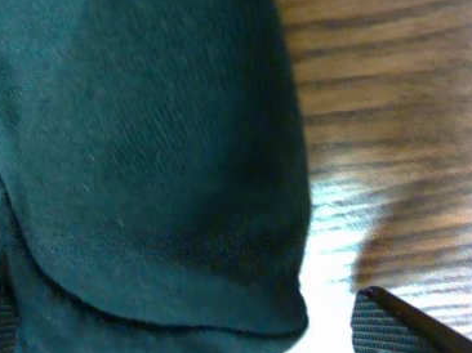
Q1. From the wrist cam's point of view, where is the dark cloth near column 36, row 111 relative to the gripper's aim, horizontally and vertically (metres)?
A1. left 0.030 m; up 0.044 m

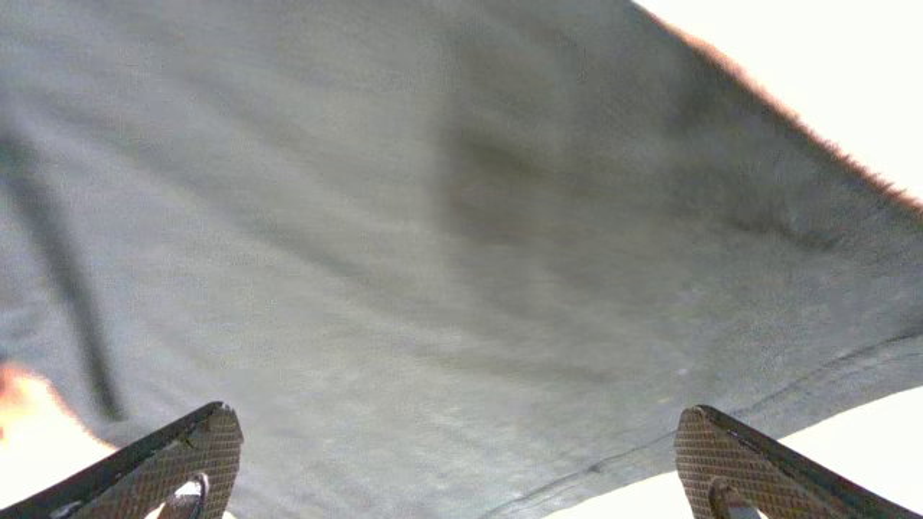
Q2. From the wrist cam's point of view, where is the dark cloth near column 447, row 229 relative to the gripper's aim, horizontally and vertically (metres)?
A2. left 0.004 m; up 0.006 m

